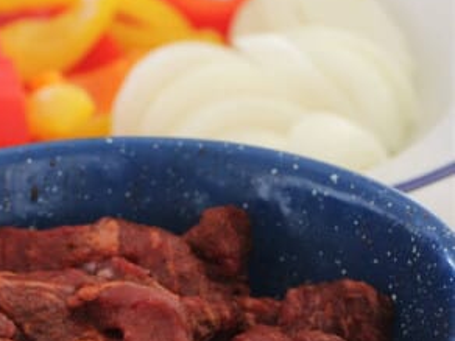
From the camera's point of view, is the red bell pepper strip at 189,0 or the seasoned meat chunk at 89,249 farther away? The red bell pepper strip
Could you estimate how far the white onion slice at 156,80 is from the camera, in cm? 61.9 cm
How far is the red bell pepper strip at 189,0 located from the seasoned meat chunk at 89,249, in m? 0.234 m
